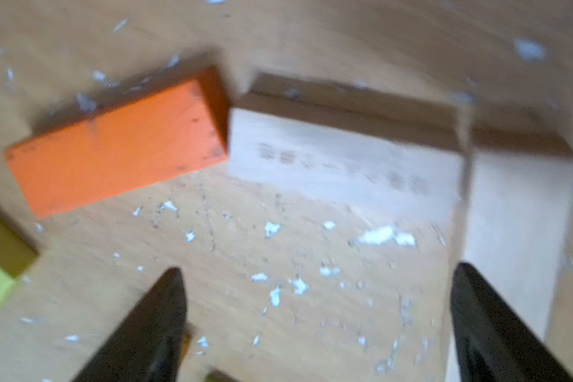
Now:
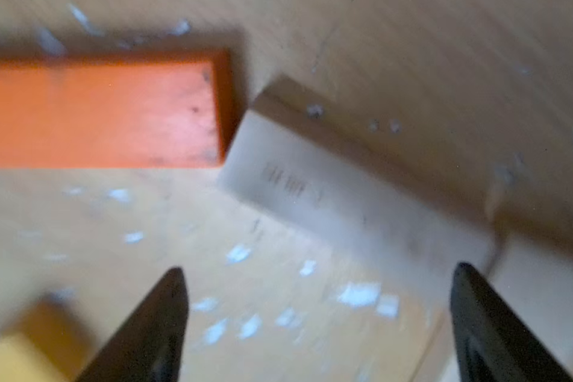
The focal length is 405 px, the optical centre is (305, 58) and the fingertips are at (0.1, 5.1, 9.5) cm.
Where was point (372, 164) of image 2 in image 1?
[346, 122]
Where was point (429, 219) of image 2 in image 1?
[404, 154]
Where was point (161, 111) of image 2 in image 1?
[172, 128]
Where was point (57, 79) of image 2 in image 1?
[92, 128]
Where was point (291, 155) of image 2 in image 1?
[276, 133]
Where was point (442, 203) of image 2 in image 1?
[411, 138]
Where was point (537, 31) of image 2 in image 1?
out of view
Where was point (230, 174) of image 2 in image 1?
[239, 163]
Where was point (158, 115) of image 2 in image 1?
[171, 133]
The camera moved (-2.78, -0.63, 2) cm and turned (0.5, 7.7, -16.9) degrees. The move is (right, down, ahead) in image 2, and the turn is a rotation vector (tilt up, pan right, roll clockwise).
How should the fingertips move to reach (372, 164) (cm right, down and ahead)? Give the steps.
Same point in image 1: (346, 122)
Lens distortion: small
Corrected for the turn = (346, 122) rotated by (-0.5, -7.7, 16.9) degrees = (271, 127)
Shift in x = 271 − 372 = -101 px
Pixels from centre = 271 − 305 = -34 px
Depth = (focal length × move right − pixels from centre × move ahead) ÷ shift = (405 × (-2.78) − (-34) × 2) ÷ (-101) = (-1125.9 − (-68)) ÷ (-101) = -1057.9 ÷ (-101) = 10.5 cm
Right of the camera ≈ 1.7 cm
Down from the camera ≈ 2.6 cm
From the fingertips = (right, down, depth) − fingertips = (1.7, 2.6, 10.5) − (0.1, 5.1, 9.5) = (1.6, -2.5, 1.0) cm
Would closing now pinch that exact spot? no
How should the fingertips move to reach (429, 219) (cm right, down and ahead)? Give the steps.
Same point in image 1: (404, 154)
Lens distortion: small
Corrected for the turn = (404, 154) rotated by (-0.5, -7.7, 16.9) degrees = (317, 172)
Shift in x = 317 − 429 = -112 px
Pixels from centre = 317 − 305 = 12 px
Depth = (focal length × move right − pixels from centre × move ahead) ÷ shift = (405 × (-2.78) − 12 × 2) ÷ (-112) = (-1125.9 − 24) ÷ (-112) = -1149.9 ÷ (-112) = 10.3 cm
Right of the camera ≈ 3.2 cm
Down from the camera ≈ 3.8 cm
From the fingertips = (right, down, depth) − fingertips = (3.2, 3.8, 10.3) − (0.1, 5.1, 9.5) = (3.1, -1.3, 0.8) cm
Would closing now pinch that exact spot? maybe
